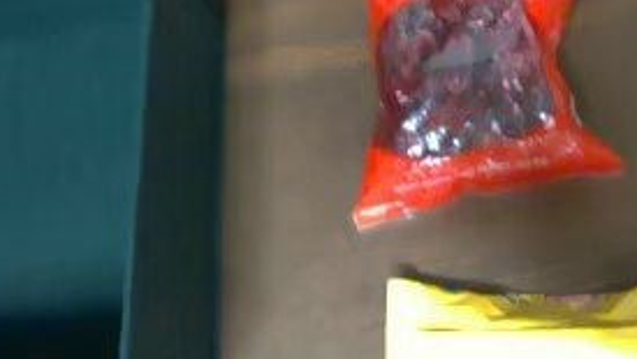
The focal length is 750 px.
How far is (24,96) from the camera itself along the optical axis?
0.389 meters

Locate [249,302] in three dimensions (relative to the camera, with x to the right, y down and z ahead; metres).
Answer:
(-0.028, 0.052, 0.332)

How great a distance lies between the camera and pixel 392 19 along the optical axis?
0.330 m

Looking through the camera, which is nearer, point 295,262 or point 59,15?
point 295,262

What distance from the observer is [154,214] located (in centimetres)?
27.8

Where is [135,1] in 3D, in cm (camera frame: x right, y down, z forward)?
(-8.5, -8.5, 36.9)

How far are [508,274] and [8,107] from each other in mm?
253

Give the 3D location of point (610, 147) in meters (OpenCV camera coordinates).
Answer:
(0.129, -0.014, 0.318)

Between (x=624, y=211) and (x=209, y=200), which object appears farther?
(x=209, y=200)

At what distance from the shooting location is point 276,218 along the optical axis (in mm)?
341

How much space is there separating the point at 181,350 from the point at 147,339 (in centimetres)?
3.2

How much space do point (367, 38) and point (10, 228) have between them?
18.6 centimetres

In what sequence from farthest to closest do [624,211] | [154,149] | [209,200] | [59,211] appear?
[59,211], [209,200], [624,211], [154,149]

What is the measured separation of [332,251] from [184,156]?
0.074m

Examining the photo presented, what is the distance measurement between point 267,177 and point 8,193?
0.123m

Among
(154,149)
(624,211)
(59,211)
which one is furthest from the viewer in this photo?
(59,211)

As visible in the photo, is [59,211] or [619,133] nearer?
[619,133]

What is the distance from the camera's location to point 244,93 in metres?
0.366

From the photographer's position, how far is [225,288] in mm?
336

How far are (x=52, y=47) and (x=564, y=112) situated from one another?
10.03 inches

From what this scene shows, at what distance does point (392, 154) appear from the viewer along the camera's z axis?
1.022ft

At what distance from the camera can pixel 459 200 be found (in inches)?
12.81

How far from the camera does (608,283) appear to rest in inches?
11.82
